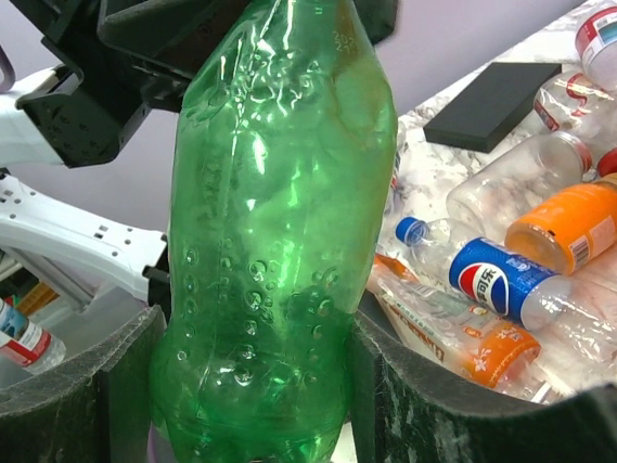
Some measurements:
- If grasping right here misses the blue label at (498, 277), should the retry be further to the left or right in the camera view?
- right
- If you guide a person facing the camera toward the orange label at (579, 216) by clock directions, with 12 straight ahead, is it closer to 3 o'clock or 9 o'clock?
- 9 o'clock
